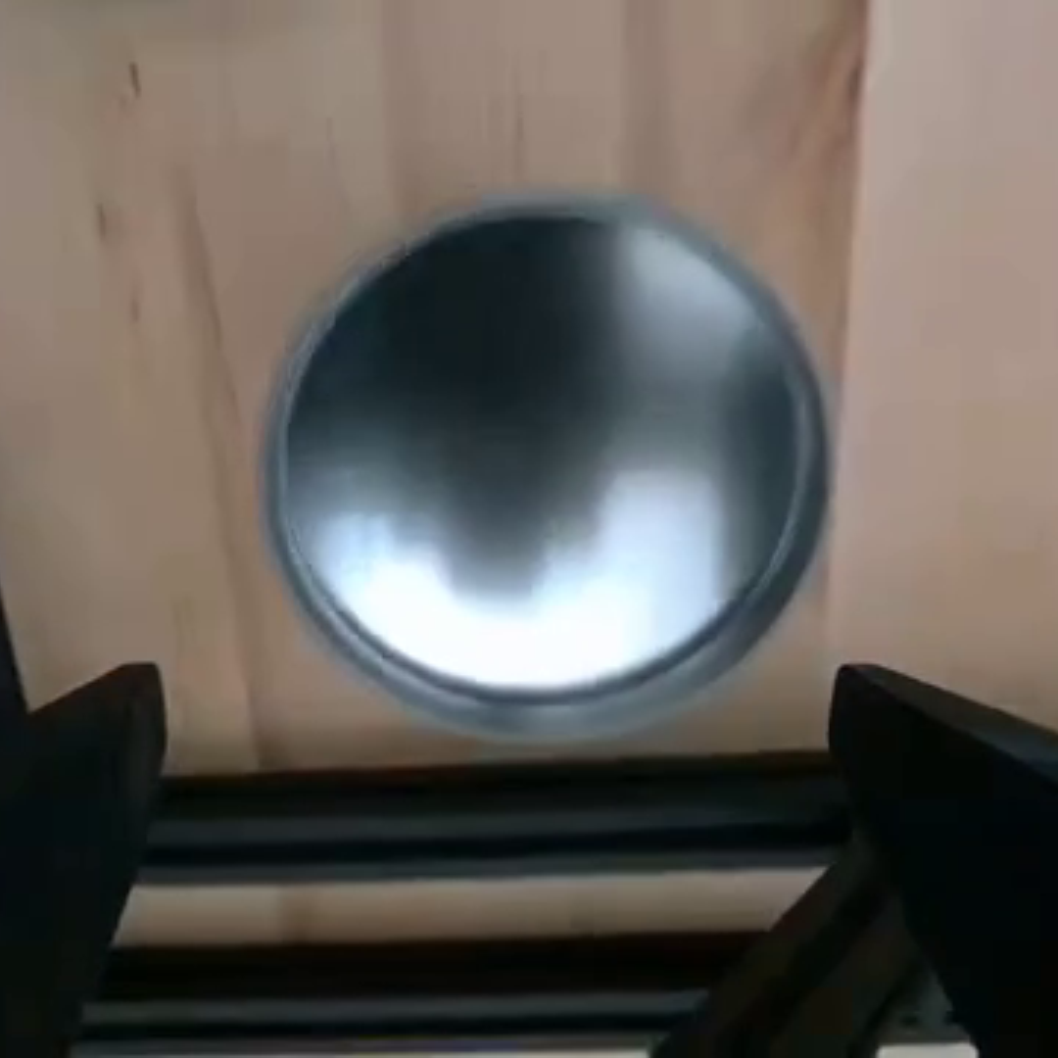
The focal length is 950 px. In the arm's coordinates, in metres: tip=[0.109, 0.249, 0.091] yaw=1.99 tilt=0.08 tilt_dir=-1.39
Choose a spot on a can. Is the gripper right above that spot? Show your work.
Can: at (551, 465)
Going straight down, the gripper lands at: (507, 469)
Gap right in the picture ≈ 0.009 m
Gap up in the picture ≈ 0.000 m
Picture right, in the arm's axes = (cos(yaw), sin(yaw)) = (cos(1.99), sin(1.99)) = (-0.407, 0.913)
Picture up, in the arm's axes = (-sin(yaw), cos(yaw)) = (-0.913, -0.407)
Move = gap right × picture right + gap up × picture up = 0.009 × (-0.407, 0.913) + 0.000 × (-0.913, -0.407) = (-0.004, 0.008) m
New position = tip + move = (0.109, 0.249) + (-0.004, 0.008) = (0.105, 0.257) m
Length of the move = √((-0.004)² + 0.008²) = 0.009 m
Lined up (within 0.02 m)? 0.009 < 0.02, so yes
